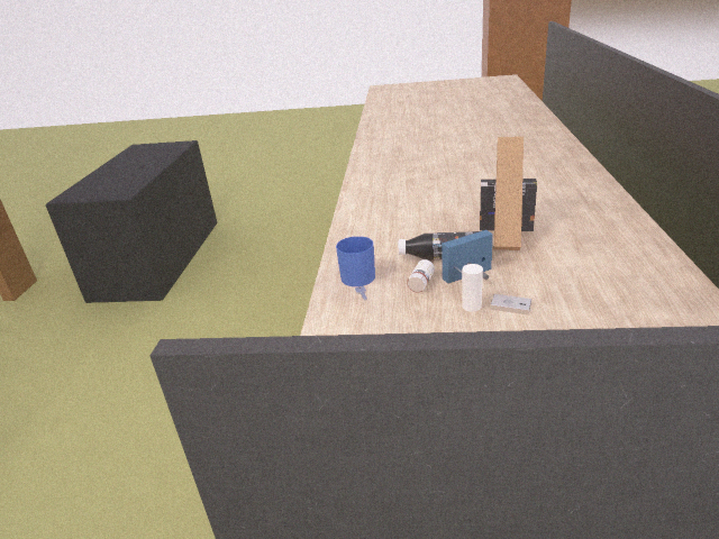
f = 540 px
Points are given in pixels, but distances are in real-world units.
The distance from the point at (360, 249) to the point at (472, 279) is 9.7 inches.
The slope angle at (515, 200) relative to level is 51°.
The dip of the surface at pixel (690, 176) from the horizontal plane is 90°.
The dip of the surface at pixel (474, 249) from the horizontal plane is 90°.
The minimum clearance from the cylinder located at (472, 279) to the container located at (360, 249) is 6.9 inches.
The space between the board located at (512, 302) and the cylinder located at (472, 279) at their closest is 0.6 inches.
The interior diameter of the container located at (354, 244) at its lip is 2.6 inches.
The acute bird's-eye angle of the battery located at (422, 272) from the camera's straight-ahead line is 25°.
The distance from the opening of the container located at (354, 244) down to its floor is 2.7 inches.
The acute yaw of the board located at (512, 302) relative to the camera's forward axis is 65°.
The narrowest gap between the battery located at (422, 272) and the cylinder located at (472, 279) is 2.8 inches.
